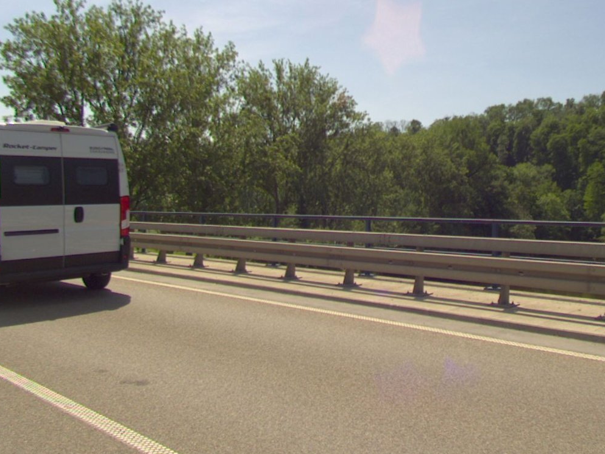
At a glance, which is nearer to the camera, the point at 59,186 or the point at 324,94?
the point at 59,186

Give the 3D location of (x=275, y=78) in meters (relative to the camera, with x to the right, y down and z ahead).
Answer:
(-3.15, -17.20, 72.24)

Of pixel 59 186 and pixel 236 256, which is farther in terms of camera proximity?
pixel 236 256

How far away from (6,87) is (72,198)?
4676 centimetres

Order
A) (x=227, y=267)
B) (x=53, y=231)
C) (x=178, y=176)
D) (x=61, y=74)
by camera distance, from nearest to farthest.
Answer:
(x=53, y=231), (x=178, y=176), (x=227, y=267), (x=61, y=74)

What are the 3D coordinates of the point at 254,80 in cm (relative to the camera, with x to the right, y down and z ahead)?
(-470, -1395, 5949)

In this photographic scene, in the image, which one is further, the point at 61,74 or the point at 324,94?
the point at 324,94

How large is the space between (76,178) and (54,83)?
3484 cm

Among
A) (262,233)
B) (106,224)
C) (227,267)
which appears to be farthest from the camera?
(227,267)

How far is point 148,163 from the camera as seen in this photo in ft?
27.3

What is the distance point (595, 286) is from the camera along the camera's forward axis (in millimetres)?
6337

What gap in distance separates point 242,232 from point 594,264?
236 inches

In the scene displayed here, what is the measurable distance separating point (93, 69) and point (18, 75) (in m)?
4.32

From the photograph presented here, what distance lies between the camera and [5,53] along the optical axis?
41.7 metres

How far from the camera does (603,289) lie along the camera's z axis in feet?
20.5

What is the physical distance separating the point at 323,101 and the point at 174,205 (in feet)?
203

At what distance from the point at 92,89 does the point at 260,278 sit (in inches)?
1548

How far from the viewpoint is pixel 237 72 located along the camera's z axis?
182 feet

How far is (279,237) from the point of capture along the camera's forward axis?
34.2 feet

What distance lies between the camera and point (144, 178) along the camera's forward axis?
9.00 meters

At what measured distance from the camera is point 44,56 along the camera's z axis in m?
46.6

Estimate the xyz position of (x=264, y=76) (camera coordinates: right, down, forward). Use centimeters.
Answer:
(-443, -1697, 7033)

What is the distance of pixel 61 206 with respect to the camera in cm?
735
